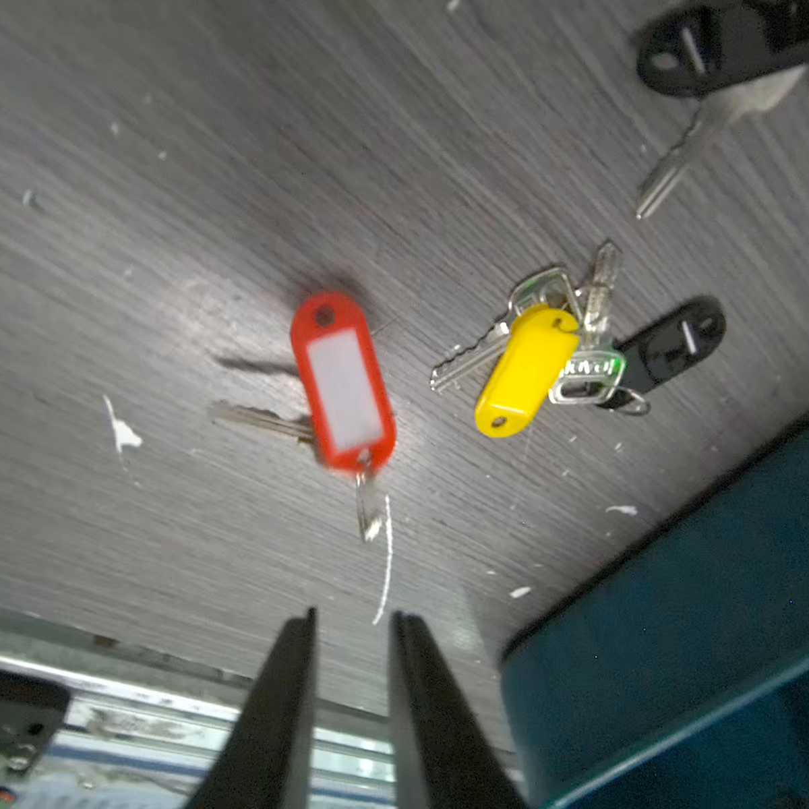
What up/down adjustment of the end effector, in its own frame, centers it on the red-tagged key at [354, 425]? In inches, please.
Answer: up: 1.0
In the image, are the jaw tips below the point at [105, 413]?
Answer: yes
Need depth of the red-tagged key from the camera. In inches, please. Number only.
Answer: 4.9
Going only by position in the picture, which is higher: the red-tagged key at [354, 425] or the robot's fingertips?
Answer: the red-tagged key at [354, 425]
